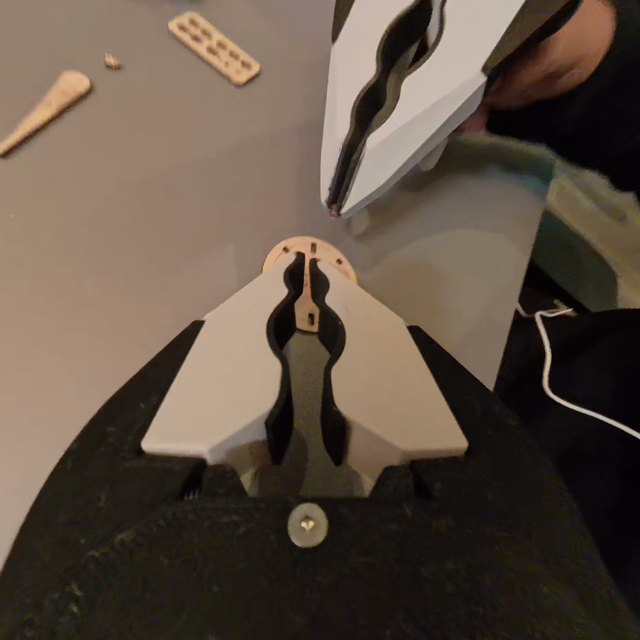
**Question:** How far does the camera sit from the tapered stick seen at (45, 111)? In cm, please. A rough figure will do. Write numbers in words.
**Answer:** Fourteen centimetres

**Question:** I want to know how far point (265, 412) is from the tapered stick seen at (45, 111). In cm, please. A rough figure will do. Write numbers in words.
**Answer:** Eighteen centimetres

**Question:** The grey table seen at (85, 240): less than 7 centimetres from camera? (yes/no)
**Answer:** No

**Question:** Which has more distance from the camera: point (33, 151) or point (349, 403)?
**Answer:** Point (33, 151)

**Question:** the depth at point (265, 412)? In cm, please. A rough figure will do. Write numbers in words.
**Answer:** Seven centimetres

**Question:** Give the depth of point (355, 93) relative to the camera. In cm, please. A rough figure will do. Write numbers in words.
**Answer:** Twelve centimetres

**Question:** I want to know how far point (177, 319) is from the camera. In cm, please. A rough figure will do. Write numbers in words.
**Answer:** Fifteen centimetres

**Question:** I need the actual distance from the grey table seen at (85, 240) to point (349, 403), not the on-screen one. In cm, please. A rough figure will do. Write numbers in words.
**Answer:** Thirteen centimetres

